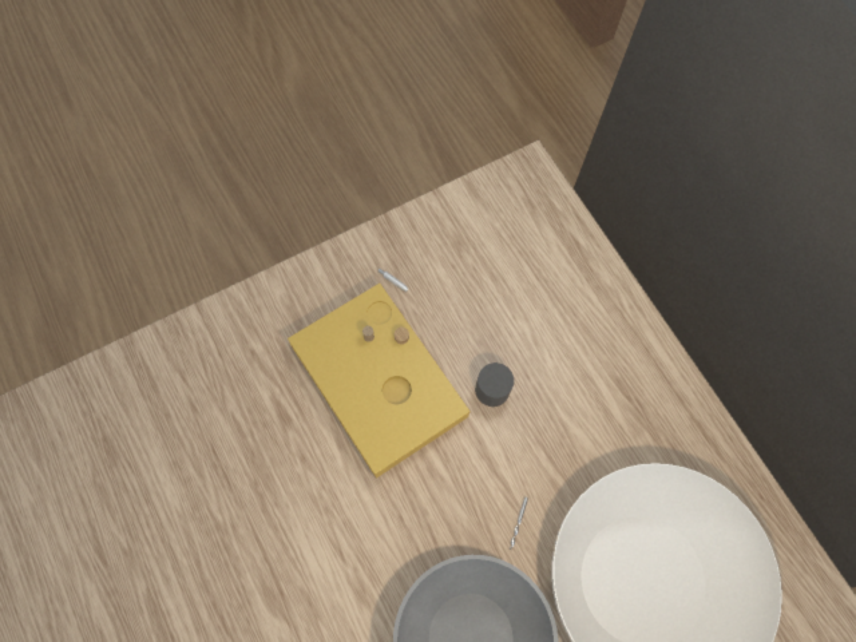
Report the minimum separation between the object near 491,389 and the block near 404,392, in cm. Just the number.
2.4
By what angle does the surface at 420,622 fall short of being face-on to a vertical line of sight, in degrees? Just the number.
53
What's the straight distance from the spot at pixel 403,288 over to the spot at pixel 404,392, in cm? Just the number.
15.0
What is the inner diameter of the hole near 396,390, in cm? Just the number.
3.8
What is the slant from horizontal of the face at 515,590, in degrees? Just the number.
62
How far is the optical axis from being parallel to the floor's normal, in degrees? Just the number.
20
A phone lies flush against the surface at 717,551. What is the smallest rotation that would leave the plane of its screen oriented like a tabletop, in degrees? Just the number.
48
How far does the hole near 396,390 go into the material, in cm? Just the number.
1.1
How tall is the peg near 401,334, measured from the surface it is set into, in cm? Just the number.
1.2
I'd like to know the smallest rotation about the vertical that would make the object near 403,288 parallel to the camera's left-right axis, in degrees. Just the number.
37
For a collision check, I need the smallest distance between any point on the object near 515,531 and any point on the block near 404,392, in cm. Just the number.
12.2
